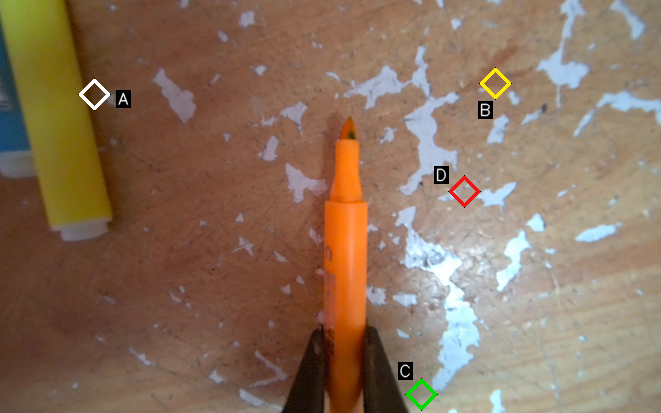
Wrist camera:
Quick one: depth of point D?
about 0.091 m
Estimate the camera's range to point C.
about 0.100 m
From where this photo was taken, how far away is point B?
about 0.086 m
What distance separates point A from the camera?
about 0.095 m
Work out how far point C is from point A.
about 0.168 m
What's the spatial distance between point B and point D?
about 0.038 m
